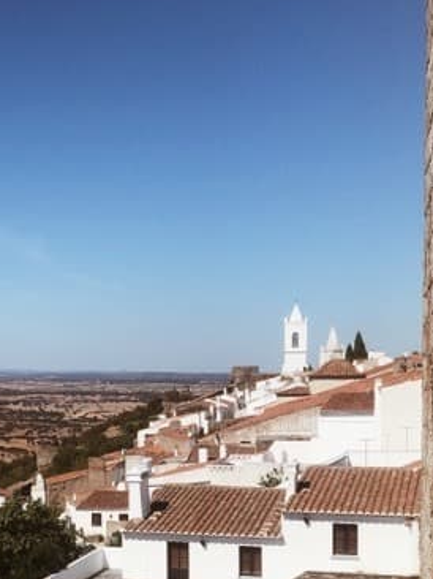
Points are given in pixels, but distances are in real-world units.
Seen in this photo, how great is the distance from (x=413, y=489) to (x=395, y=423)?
8.86m

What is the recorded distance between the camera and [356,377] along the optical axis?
156 feet

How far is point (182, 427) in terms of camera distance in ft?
150

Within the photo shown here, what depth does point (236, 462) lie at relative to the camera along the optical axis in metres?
26.3

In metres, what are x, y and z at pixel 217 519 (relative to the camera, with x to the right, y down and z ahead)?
(0.05, 5.10, 19.19)

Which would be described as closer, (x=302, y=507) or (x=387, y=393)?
(x=302, y=507)

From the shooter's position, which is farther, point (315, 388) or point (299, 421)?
point (315, 388)

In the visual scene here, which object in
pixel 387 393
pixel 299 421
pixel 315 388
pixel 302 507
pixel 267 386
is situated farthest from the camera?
pixel 267 386

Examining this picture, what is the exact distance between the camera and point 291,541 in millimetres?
18298

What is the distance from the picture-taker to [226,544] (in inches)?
731

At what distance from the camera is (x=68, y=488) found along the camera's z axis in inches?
1472

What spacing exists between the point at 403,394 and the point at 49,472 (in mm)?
28436

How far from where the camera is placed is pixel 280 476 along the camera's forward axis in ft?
80.7

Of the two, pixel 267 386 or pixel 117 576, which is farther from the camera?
pixel 267 386

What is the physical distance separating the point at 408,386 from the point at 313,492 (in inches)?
379

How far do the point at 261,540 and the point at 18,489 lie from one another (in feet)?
73.1

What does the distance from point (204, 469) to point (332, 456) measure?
436 centimetres

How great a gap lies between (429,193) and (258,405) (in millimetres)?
47199

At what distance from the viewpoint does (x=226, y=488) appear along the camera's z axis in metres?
20.6

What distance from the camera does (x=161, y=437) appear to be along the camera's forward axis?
43.6m

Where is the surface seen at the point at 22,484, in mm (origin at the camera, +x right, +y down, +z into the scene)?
(-9237, 9296, 40759)

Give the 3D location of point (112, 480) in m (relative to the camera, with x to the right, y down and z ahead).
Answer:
(-4.44, 8.24, 37.34)

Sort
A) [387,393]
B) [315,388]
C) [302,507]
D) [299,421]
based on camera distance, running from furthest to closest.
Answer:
[315,388]
[299,421]
[387,393]
[302,507]
